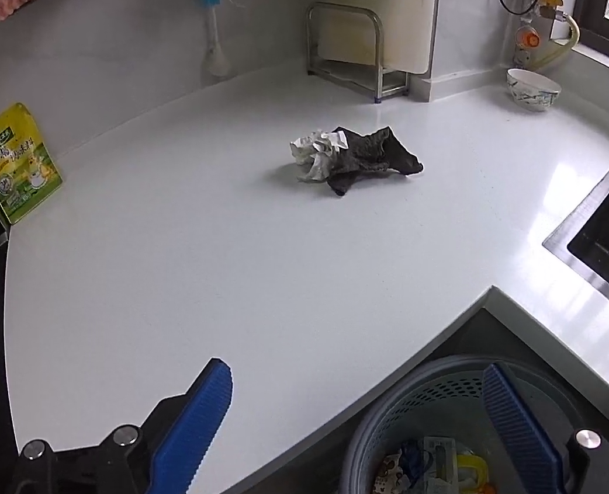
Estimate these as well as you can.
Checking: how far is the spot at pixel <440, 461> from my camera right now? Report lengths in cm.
Roughly 43.0 cm

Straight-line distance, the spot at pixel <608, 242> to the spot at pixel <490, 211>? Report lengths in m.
Roughly 0.431 m

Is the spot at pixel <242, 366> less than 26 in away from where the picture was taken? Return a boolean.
True

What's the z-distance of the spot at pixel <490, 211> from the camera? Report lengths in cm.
Roughly 37.3 cm

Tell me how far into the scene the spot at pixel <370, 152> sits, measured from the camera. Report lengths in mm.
Roughly 404 mm

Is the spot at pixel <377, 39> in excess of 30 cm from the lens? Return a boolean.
True

